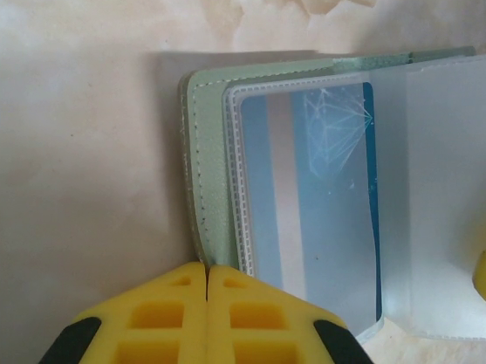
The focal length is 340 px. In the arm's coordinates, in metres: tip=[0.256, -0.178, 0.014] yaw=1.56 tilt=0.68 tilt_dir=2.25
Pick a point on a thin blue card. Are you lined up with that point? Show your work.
Thin blue card: at (325, 189)
Going straight down, the gripper lands at: (201, 279)
Gap right in the image ≈ 0.036 m
Gap up in the image ≈ 0.024 m
Image right, in the arm's axes = (cos(yaw), sin(yaw)) = (cos(1.56), sin(1.56)) = (0.011, 1.000)
Image up, in the arm's axes = (-sin(yaw), cos(yaw)) = (-1.000, 0.011)
Move = gap right * image right + gap up * image up = 0.036 * (0.011, 1.000) + 0.024 * (-1.000, 0.011) = (-0.024, 0.036) m
New position = tip + move = (0.256, -0.178) + (-0.024, 0.036) = (0.232, -0.142) m
Length of the move = sqrt((-0.024)^2 + 0.036^2) = 0.043 m
Lined up (within 0.02 m)? 0.043 >= 0.02, so no
